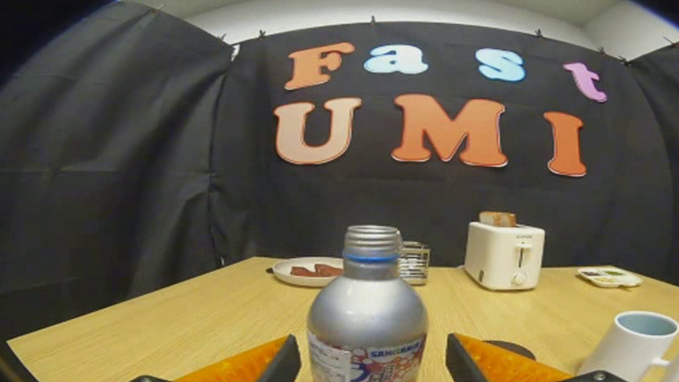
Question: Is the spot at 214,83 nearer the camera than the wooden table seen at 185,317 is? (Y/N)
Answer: N

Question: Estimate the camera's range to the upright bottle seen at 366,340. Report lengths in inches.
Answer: around 5.3 inches

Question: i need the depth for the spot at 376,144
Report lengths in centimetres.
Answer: around 97.7 centimetres

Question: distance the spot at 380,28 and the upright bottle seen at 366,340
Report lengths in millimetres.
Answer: around 1251 millimetres

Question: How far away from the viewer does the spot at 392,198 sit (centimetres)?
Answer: around 94.5 centimetres

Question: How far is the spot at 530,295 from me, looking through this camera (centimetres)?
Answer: around 47.8 centimetres

